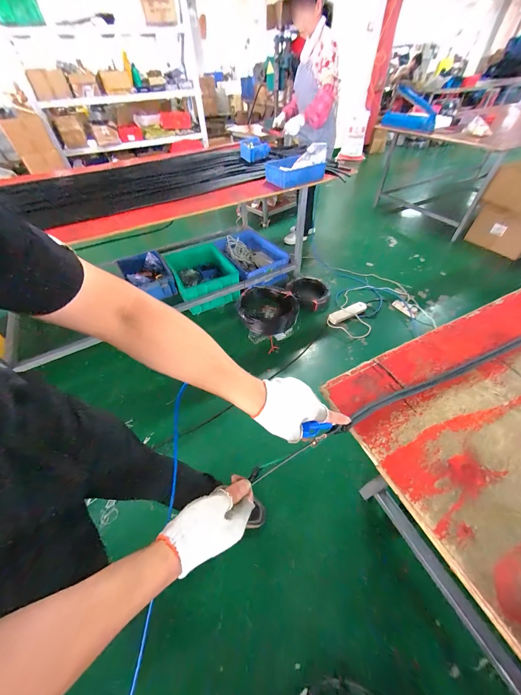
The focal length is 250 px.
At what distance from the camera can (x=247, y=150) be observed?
1.501 metres

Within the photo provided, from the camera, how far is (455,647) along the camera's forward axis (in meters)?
0.674

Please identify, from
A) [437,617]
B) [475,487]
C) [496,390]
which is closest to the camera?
[475,487]

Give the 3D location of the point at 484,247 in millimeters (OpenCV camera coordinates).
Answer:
(1831, -818, 2026)

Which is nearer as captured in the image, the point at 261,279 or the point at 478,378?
the point at 478,378

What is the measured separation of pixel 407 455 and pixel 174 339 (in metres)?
0.427

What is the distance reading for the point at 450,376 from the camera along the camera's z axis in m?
0.511

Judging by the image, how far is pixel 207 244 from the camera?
2.117 metres

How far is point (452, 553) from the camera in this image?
13.42 inches

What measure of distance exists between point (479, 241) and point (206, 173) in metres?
2.233

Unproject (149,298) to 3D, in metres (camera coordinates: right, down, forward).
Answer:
(-0.157, -0.069, 0.350)

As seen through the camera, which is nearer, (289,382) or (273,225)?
(289,382)

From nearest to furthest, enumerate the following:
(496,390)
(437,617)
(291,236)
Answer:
(496,390), (437,617), (291,236)

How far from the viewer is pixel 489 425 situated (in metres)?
0.445

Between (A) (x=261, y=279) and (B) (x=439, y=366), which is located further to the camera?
(A) (x=261, y=279)

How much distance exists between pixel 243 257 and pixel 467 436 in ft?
6.459

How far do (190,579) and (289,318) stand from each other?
1.399m

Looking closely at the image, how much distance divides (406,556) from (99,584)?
995 millimetres

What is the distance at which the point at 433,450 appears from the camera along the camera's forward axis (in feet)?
1.395

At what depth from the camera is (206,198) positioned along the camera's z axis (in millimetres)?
1254

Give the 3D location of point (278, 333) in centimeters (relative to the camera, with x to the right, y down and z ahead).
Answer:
(11.7, -9.1, 162.1)

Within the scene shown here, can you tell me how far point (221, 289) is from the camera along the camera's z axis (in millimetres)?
1693

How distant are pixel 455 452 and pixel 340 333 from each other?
1.239 metres
